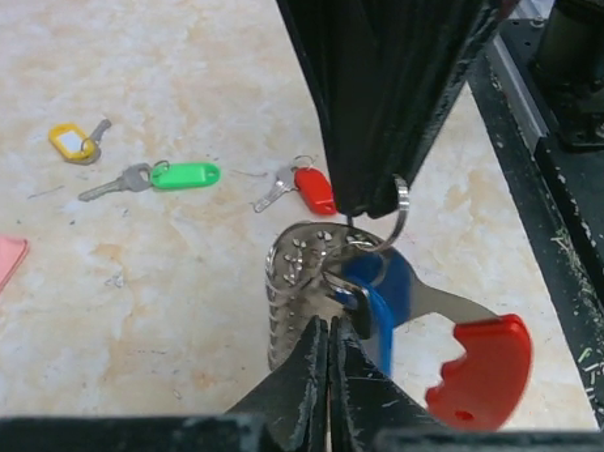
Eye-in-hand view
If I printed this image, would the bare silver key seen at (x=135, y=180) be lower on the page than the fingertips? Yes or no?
No
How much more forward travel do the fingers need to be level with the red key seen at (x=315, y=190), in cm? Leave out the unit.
18.8
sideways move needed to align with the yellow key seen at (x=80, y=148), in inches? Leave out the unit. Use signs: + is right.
-7.3
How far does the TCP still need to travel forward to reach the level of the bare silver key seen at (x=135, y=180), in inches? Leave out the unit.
7.7
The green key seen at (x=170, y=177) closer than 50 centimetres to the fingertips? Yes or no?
Yes
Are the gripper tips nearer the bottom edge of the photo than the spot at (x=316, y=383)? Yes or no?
No
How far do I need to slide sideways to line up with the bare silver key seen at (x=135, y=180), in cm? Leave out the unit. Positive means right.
-13.9
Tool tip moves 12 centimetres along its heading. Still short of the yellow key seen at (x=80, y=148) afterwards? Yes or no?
Yes
